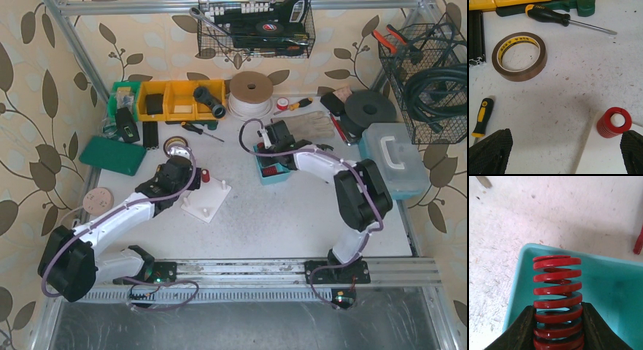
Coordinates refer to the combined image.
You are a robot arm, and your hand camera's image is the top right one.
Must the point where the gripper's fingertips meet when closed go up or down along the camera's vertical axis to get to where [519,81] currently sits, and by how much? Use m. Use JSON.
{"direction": "up", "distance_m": 0.045}

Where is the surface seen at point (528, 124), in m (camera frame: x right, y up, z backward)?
(-0.043, -0.059, -0.224)

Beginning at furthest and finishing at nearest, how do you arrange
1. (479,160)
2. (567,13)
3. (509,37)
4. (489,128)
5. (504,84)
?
(567,13) > (509,37) > (504,84) > (489,128) > (479,160)

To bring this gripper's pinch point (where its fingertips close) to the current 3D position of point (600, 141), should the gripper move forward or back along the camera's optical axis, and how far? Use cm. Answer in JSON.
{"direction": "forward", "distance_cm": 9.9}

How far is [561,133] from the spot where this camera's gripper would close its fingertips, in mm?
122

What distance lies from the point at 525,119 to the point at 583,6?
0.25 metres

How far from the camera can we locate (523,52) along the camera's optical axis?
28.6 cm

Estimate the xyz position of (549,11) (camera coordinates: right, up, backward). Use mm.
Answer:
(-13, 154, -291)

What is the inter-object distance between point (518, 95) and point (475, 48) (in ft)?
0.43

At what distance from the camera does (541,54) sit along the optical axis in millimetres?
254

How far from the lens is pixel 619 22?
0.953 ft

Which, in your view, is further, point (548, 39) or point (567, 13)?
point (567, 13)

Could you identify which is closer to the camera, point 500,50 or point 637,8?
point 500,50

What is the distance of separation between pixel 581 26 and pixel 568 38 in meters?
0.04

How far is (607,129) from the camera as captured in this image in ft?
0.49

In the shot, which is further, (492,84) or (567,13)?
(567,13)

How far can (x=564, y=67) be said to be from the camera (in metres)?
0.26

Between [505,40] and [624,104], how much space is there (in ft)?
0.81

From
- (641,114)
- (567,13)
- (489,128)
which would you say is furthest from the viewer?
(567,13)

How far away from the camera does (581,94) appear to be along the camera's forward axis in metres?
0.23

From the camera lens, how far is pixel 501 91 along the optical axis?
0.26 meters

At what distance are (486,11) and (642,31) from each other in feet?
1.17

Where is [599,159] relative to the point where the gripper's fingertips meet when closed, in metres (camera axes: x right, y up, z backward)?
(0.051, -0.064, -0.093)

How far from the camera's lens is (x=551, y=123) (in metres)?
0.22

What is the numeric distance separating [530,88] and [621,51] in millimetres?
182

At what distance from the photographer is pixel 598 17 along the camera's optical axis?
303 millimetres

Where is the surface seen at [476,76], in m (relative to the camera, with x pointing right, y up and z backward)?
(-0.149, 0.020, -0.275)
